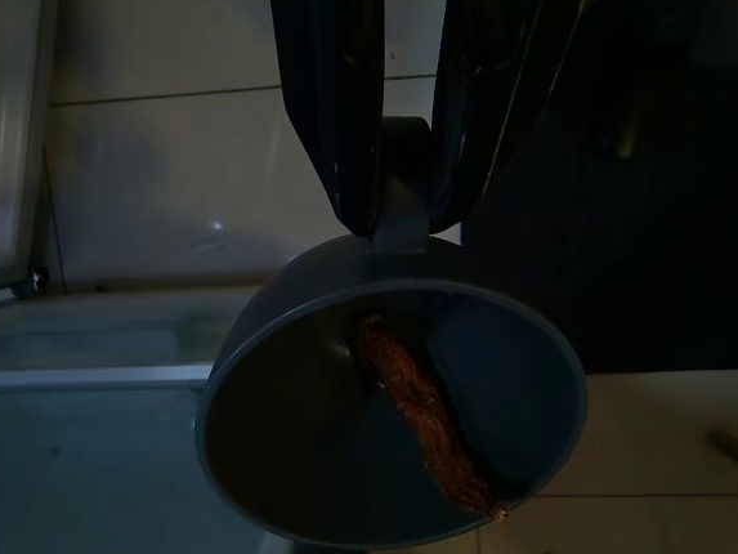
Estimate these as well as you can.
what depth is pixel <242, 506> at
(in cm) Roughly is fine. 13 cm
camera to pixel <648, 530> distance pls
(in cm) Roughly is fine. 81 cm
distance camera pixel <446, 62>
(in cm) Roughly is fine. 8 cm
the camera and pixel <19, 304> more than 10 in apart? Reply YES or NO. YES
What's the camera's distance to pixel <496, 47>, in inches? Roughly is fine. 3 in
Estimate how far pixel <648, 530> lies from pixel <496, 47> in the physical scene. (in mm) 954 mm
